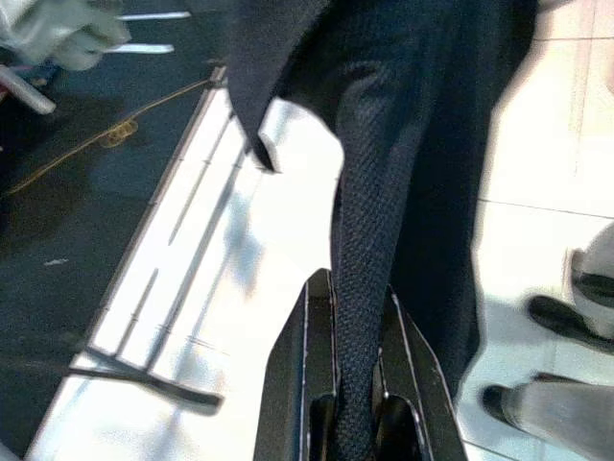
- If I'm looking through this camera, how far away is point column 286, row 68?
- 9.7cm
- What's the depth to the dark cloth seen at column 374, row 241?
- 7.3cm
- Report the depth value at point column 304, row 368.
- 6.9cm
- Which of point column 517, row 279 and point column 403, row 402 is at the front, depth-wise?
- point column 403, row 402
